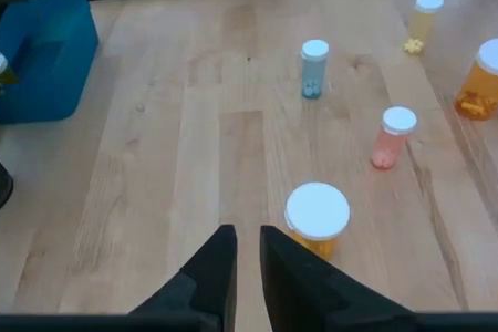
[request] Planning a pinch grasp on the pink bottle near (398, 116): how wide is it? Give it in centimetres.
[reply] 2.3 cm.
[request] What's the range from the camera to the pink bottle near (398, 116)? Give it in centimetres.
[reply] 30.0 cm.
